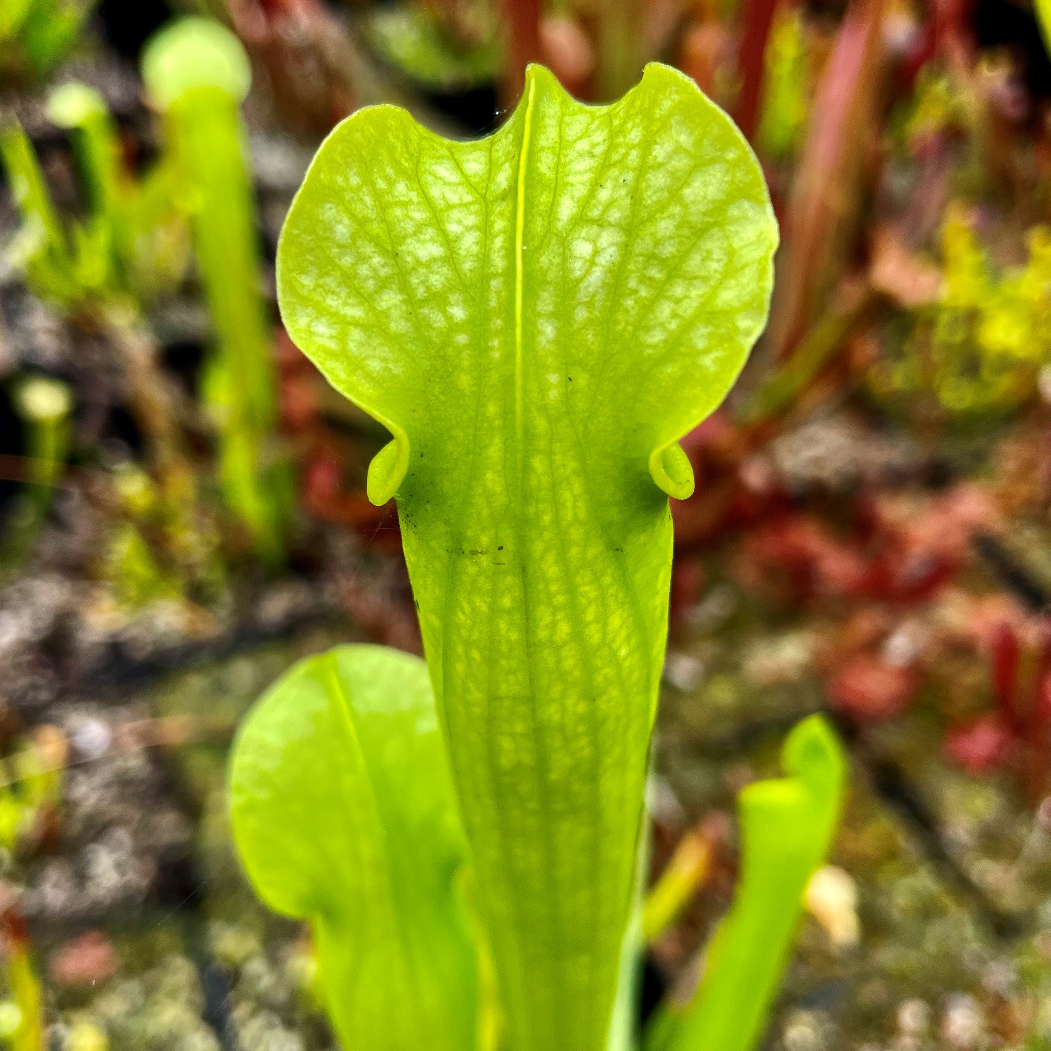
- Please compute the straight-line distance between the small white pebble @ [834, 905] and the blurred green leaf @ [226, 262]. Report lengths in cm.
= 21.9
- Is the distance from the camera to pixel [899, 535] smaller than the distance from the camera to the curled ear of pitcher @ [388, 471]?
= No.
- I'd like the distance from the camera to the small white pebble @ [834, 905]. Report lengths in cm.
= 30.3
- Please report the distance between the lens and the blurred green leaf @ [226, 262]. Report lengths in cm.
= 34.6
